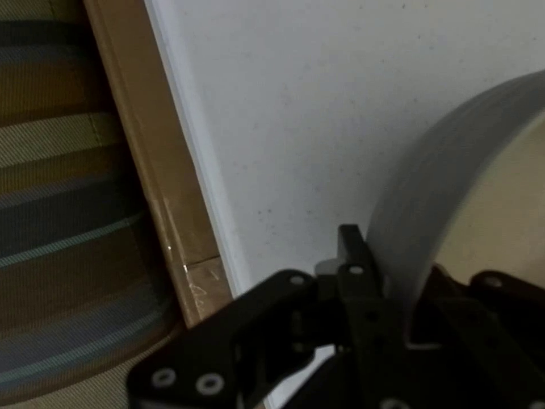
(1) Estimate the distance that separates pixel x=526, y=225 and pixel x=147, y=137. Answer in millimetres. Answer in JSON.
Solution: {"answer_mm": 180}
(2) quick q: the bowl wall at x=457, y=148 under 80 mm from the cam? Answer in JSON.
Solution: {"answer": false}
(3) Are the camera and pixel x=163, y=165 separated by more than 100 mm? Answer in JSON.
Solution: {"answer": true}
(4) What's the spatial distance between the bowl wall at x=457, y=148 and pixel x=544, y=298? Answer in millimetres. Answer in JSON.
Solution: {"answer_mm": 47}
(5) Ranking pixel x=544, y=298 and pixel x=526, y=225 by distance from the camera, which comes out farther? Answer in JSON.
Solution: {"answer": "pixel x=526, y=225"}
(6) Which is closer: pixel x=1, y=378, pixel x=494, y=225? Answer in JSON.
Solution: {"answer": "pixel x=494, y=225"}
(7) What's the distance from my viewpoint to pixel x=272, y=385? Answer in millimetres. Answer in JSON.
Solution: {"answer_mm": 112}
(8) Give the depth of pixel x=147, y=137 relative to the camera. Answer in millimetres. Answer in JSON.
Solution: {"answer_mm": 202}
